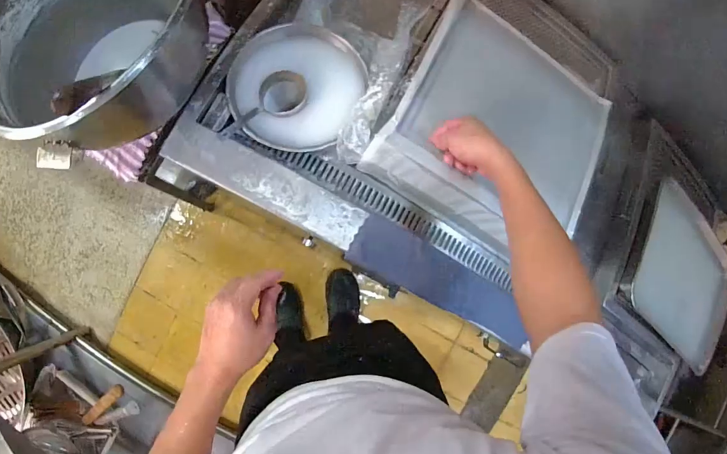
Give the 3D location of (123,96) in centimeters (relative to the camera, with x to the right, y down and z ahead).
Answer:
(-34.0, -20.4, 47.1)

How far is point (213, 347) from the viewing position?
0.400m

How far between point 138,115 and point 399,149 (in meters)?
0.410

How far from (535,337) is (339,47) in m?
0.567

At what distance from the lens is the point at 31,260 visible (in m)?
1.203

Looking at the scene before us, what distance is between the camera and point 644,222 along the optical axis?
0.748 m

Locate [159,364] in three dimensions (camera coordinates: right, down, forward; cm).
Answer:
(-77.6, 51.5, 128.0)

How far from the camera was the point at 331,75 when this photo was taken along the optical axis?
2.159ft

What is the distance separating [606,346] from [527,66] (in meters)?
0.567

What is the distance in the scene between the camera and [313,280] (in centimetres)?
139.8

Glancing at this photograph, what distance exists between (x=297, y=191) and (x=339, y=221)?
8.2 cm

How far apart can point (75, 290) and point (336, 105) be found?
4.350ft

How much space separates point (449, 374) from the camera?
1453 mm

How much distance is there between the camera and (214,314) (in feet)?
1.361

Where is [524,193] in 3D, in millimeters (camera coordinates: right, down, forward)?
(192, -43, 439)

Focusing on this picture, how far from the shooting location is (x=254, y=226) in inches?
53.61

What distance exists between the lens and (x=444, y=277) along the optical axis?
67.7 centimetres

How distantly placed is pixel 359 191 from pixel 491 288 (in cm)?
30.8
